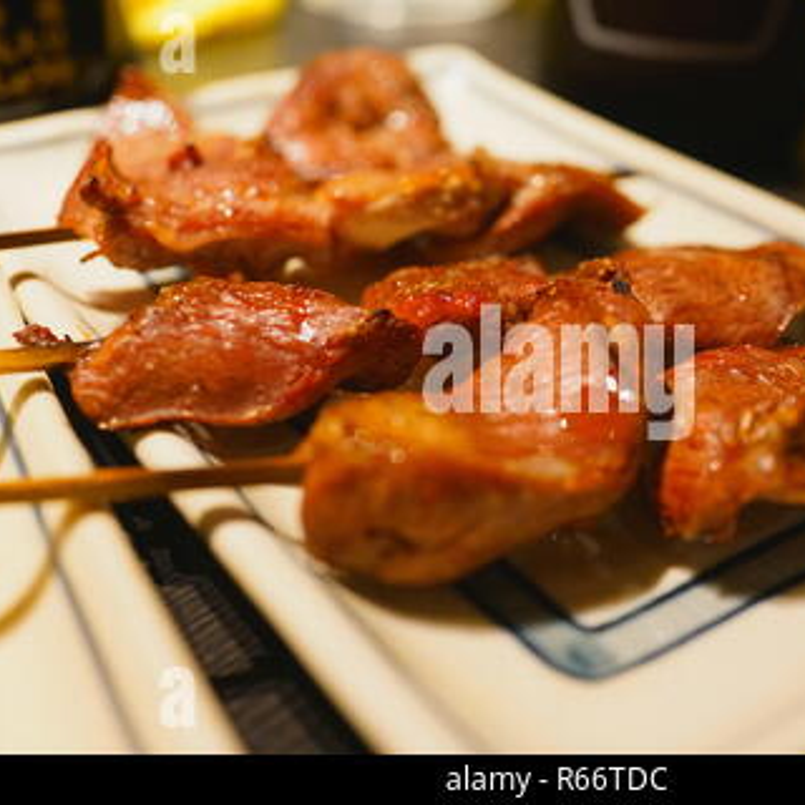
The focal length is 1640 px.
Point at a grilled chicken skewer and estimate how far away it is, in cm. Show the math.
Position in the image: (315, 182)
Edge pixels: (74, 182), (637, 207)
Size in pixels = √((637 − 74)² + (207 − 182)²) = 564 px
Physical size ≈ 10.5 cm
Depth = focal length × physical size ÷ size in pixels = 1640 × 10.5 ÷ 564 = 30.5 cm
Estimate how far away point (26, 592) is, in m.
0.23
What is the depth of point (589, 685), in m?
0.23
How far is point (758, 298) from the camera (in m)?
0.29
